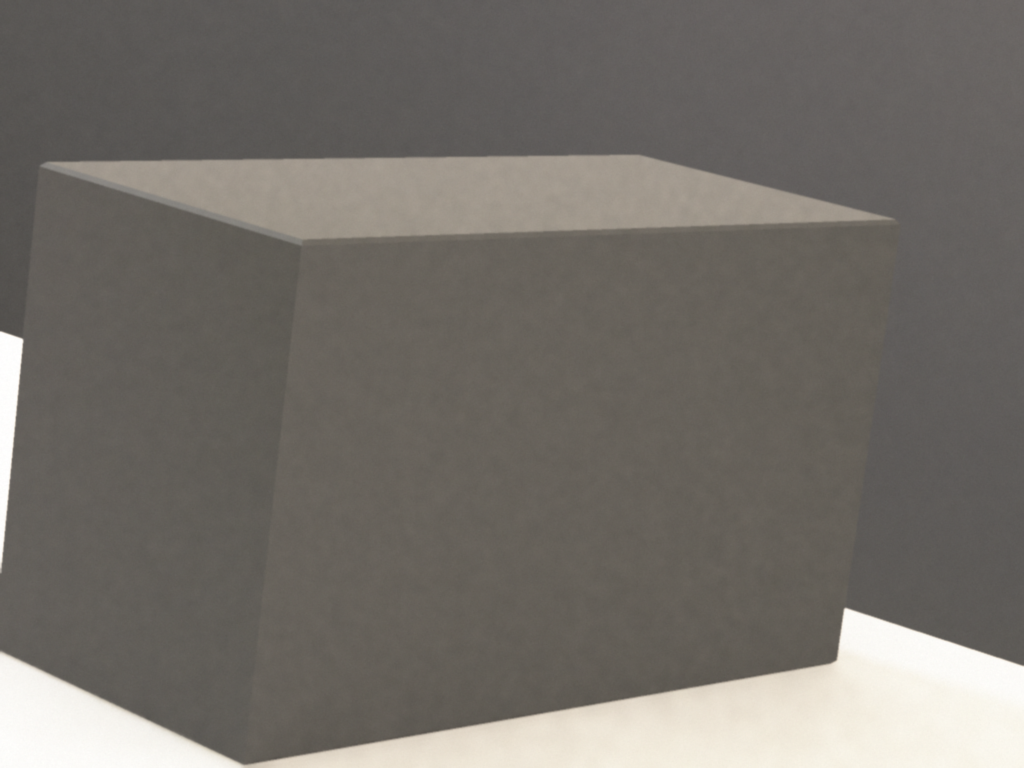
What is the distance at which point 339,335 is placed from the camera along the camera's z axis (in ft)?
1.766

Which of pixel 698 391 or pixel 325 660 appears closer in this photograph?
pixel 325 660

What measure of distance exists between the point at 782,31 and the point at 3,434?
25.3 cm

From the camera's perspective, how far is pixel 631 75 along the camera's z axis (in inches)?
36.57

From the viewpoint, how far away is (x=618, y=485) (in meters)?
0.592

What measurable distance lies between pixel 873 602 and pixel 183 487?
0.368 m

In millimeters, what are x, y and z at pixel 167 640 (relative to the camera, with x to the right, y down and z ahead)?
(-55, 41, 557)

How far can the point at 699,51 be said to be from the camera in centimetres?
91.3

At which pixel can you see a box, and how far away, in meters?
(432, 438), 0.558 meters

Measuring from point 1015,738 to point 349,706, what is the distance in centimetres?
12.8

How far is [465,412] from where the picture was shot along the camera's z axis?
0.562m

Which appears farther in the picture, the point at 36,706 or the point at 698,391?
the point at 698,391

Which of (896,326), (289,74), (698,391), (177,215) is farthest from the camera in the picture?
(289,74)

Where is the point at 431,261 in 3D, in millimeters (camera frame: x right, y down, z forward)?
(-13, -19, 549)

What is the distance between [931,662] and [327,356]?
0.171 meters

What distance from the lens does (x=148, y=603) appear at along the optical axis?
560 mm

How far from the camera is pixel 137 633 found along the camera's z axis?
22.13 inches

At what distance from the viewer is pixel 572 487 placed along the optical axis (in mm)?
584
